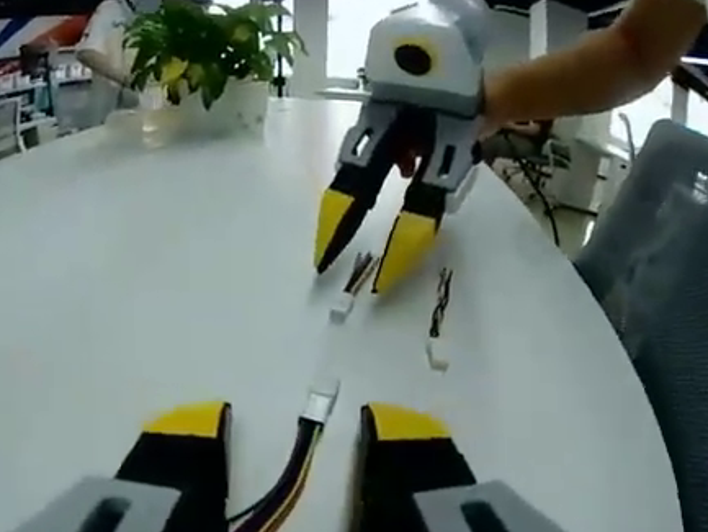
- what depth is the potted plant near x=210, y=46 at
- Approximately 503 mm.
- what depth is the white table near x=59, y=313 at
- Approximately 151 mm.
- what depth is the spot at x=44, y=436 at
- Approximately 87 mm.
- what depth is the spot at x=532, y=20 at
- Approximately 3760 mm.
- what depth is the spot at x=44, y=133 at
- Approximately 1783 mm.
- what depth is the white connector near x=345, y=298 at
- Approximately 203 mm.
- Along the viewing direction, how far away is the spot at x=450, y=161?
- That's 206 mm.
